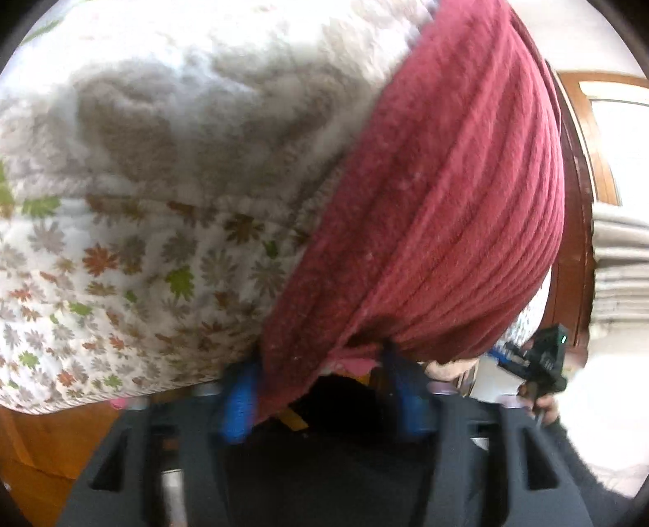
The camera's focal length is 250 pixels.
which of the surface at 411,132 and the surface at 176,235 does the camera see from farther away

the surface at 176,235

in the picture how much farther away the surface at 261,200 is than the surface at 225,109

4 centimeters

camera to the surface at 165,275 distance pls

12 centimeters

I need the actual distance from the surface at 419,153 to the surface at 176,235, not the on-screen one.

11 centimeters

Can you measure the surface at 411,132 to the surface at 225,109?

7 centimeters

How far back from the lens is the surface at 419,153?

8 centimeters

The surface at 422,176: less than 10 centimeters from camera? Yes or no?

yes

